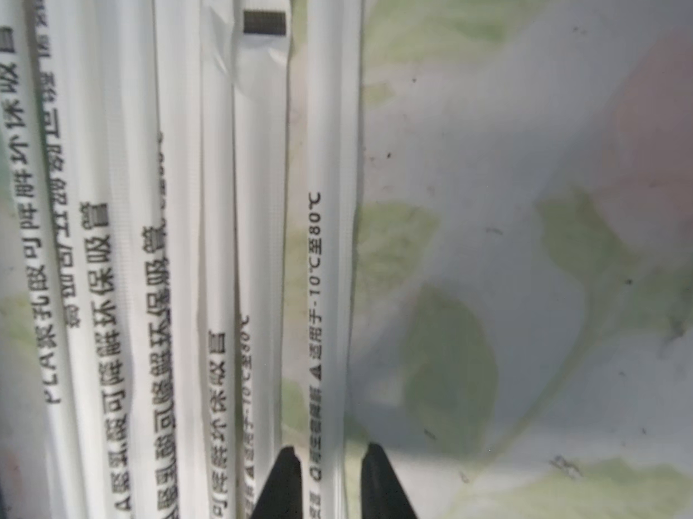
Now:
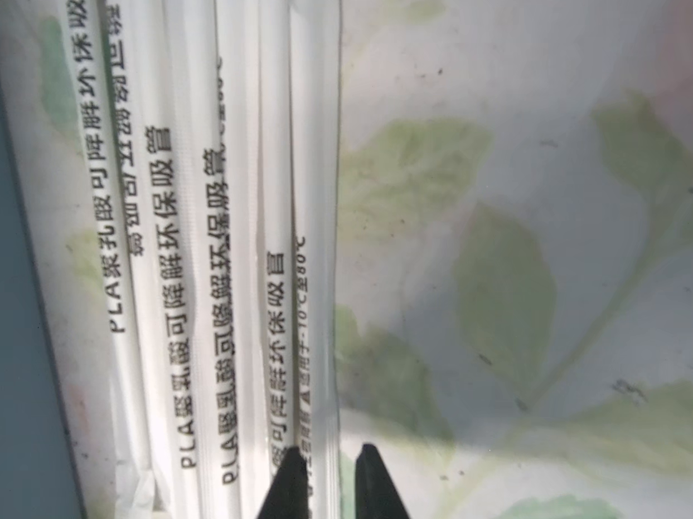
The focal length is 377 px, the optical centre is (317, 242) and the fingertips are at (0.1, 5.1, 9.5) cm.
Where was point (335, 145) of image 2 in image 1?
[282, 224]
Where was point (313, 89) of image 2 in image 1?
[257, 171]
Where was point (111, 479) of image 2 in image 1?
out of view
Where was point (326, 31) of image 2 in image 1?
[272, 111]
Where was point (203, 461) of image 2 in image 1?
out of view
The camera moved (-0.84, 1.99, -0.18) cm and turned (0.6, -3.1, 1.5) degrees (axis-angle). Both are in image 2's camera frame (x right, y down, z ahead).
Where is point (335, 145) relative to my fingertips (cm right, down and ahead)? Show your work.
Same point in image 1: (282, 224)
Lens distortion: small
With the camera's turn undone = (282, 224) rotated by (-0.6, 3.1, -1.5) degrees = (302, 229)
Shift in y = 229 - 145 = 84 px
Pixels from centre = 229 - 242 = -13 px
Depth = (focal length · move down - pixels from centre · move ahead) / shift = (377 · 1.99 - (-13) · (-0.18)) / 84 = (750.23 - 2.34) / 84 = 747.89 / 84 = 8.9 cm
Right of the camera ≈ 0.4 cm
Down from the camera ≈ -2.1 cm
From the fingertips = (right, down, depth) - fingertips = (0.4, -2.1, 8.9) - (0.1, 5.1, 9.5) = (0.3, -7.2, -0.6) cm
Between the fingers? no
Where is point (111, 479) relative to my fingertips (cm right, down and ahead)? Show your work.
Same point in image 1: out of view, so can't triangulate
Depth ≈ 12.5 cm
Right of the camera ≈ -6.9 cm
Down from the camera ≈ 7.4 cm
From the fingertips = (right, down, depth) - fingertips = (-6.9, 7.4, 12.5) - (0.1, 5.1, 9.5) = (-7.0, 2.3, 3.0) cm
Between the fingers? no
